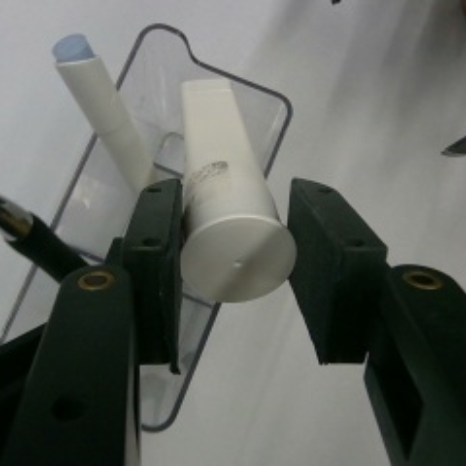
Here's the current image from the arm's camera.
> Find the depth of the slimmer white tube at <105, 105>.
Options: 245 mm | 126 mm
126 mm
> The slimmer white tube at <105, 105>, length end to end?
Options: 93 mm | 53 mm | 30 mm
53 mm
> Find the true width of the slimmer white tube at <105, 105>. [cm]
1.1 cm
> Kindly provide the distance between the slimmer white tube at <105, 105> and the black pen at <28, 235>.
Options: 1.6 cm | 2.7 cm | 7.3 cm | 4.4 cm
4.4 cm
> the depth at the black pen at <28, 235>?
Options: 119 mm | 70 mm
119 mm
